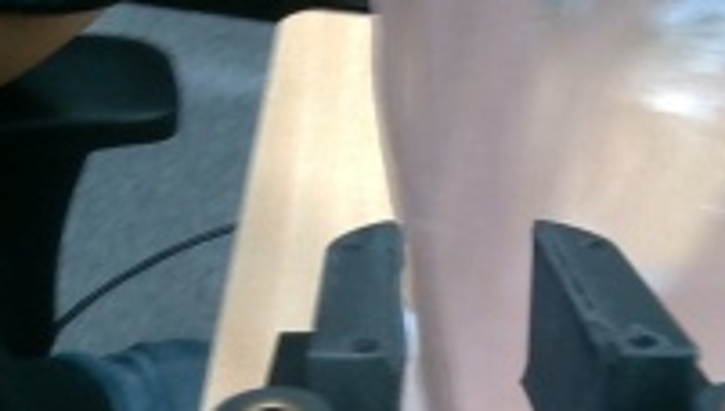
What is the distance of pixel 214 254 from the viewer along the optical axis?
49.63 inches

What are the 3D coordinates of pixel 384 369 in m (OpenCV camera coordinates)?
(0.002, 0.016, 0.076)

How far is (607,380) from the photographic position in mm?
73

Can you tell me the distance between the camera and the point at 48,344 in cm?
55.6

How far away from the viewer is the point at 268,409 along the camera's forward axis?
0.07 metres

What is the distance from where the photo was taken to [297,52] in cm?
49.0

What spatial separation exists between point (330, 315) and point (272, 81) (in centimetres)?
39.5

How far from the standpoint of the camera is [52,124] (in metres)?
0.42

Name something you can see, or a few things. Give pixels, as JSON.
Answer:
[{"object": "bag", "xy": [640, 120]}]

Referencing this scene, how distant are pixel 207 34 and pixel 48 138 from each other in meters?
1.29

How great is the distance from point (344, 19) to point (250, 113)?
1.00m

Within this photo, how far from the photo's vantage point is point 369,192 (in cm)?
40.8

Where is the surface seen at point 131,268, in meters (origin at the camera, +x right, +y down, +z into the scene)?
(-0.354, 0.098, 1.222)

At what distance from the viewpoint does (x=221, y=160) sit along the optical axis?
140.5cm

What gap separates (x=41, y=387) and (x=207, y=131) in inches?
43.62
